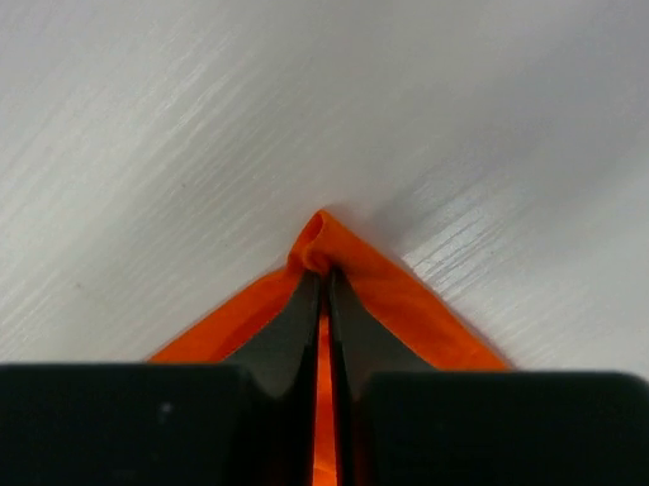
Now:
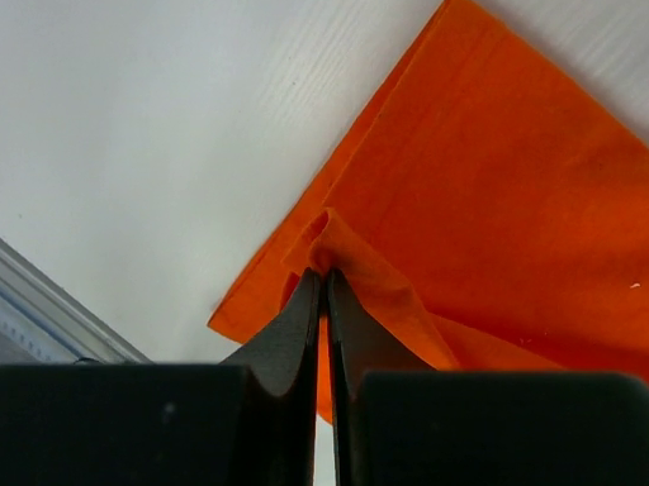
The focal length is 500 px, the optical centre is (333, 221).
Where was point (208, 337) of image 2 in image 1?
out of view
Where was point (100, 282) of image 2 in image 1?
out of view
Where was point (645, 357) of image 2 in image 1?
out of view
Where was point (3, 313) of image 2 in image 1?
out of view
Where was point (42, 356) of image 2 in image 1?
out of view
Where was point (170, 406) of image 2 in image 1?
on the gripper
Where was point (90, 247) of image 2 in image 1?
out of view
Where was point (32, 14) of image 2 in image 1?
out of view
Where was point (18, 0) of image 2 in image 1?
out of view
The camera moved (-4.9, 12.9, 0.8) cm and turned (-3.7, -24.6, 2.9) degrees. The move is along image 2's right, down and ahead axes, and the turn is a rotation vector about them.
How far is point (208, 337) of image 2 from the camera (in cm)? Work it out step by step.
In image 1: out of view, so can't triangulate
Depth: about 37.2 cm
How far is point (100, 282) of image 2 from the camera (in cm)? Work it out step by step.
In image 1: out of view, so can't triangulate
Depth: about 39.5 cm
